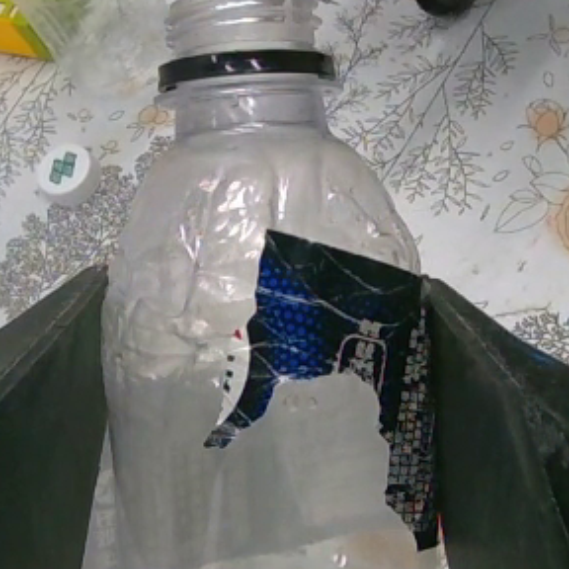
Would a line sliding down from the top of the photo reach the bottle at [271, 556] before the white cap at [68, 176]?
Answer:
no
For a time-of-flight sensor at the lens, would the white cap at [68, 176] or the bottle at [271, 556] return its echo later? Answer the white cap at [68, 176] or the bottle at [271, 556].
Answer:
the white cap
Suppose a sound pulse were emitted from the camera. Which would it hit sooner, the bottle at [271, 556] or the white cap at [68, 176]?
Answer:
the bottle
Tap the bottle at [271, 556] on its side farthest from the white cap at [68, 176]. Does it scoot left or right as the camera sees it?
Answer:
left
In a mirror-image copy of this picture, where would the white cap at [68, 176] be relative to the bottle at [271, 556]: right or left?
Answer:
right
